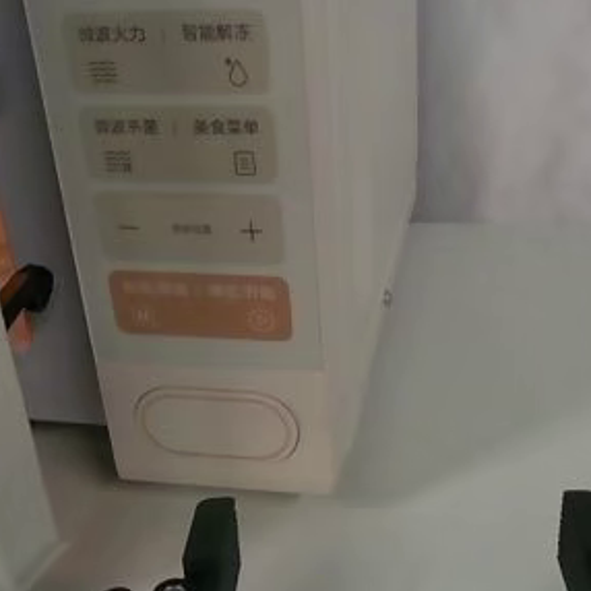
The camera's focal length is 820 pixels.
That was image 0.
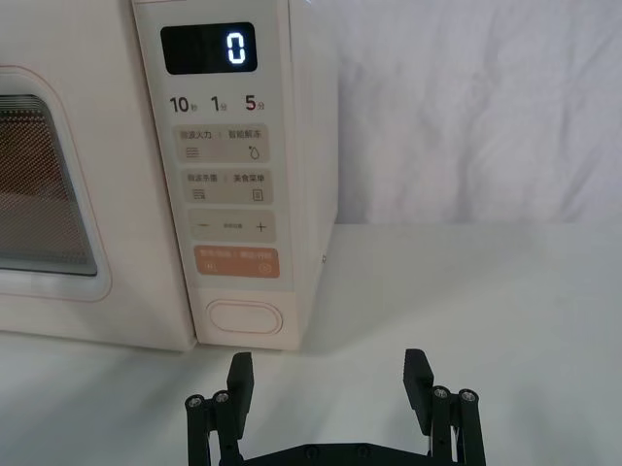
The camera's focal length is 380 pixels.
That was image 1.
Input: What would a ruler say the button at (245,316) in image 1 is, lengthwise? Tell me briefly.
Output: Roughly 0.06 meters.
